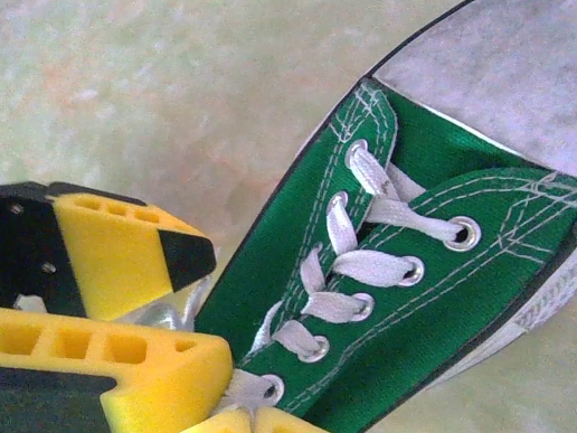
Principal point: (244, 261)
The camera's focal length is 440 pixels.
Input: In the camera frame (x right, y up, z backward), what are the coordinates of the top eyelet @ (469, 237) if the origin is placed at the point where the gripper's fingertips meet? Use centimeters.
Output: [5.6, 4.3, -1.8]
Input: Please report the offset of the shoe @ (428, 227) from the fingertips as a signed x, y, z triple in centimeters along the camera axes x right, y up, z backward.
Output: [4.6, 4.5, -1.9]
